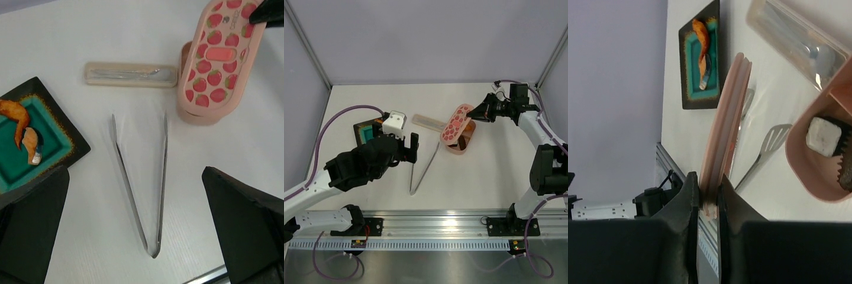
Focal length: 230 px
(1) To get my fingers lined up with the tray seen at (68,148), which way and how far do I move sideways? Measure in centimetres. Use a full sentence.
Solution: To be in line with the tray seen at (68,148), the fingertips should slide 13.8 cm to the left.
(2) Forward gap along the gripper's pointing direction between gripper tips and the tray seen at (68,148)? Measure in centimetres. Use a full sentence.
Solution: Projected onto the approach axis, the distance from the fingertips to the tray seen at (68,148) comes to 19.8 cm.
